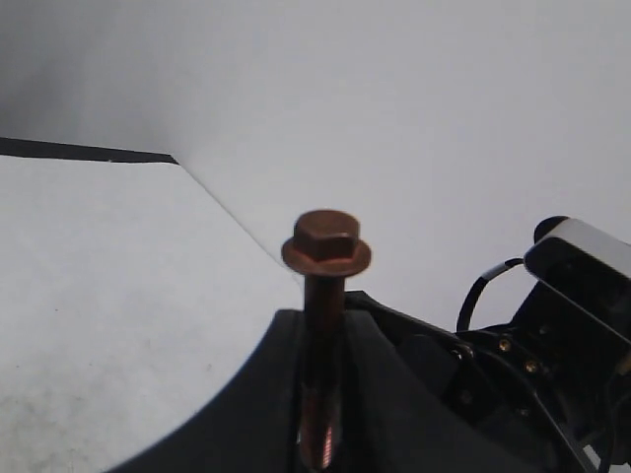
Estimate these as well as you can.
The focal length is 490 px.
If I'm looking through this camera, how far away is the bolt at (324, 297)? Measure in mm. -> Approx. 111 mm
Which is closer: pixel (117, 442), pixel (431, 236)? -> Pixel (117, 442)
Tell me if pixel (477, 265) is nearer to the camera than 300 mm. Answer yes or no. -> No
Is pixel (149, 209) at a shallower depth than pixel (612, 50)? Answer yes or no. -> No
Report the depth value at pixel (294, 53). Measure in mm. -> Approx. 741 mm
